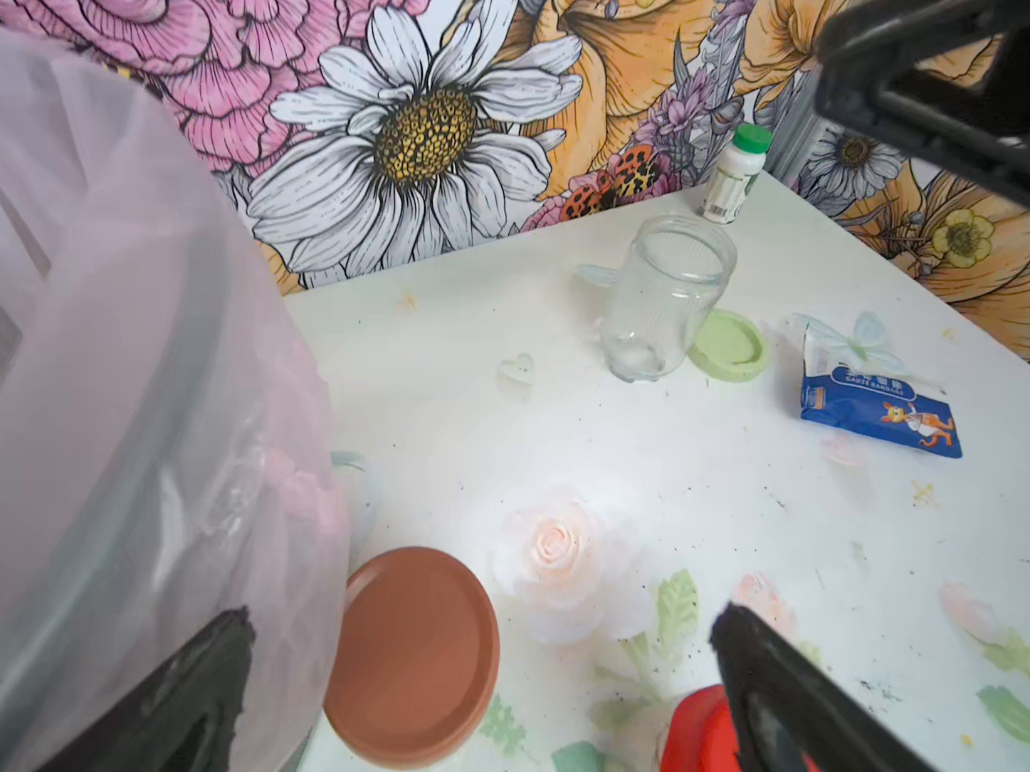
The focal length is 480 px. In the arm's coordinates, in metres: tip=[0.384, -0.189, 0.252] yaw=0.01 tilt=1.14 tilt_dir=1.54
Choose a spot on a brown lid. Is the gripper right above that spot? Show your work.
Brown lid: pixel (416, 667)
Going straight down, the gripper lands at: (464, 709)
Offset right in the image ≈ -0.021 m
Offset up in the image ≈ 0.013 m
Image right, in the arm's axes = (cos(yaw), sin(yaw)) = (cos(0.01), sin(0.01)) = (1.000, 0.010)
Image up, in the arm's axes = (-sin(yaw), cos(yaw)) = (-0.010, 1.000)
Move = offset right × image right + offset up × image up = -0.021 × (1.000, 0.010) + 0.013 × (-0.010, 1.000) = (-0.021, 0.013) m
New position = tip + move = (0.384, -0.189) + (-0.021, 0.013) = (0.363, -0.176) m
Distance to move = √((-0.021)² + 0.013²) = 0.025 m
Lined up (within 0.02 m)? 0.025 ≥ 0.02, so no
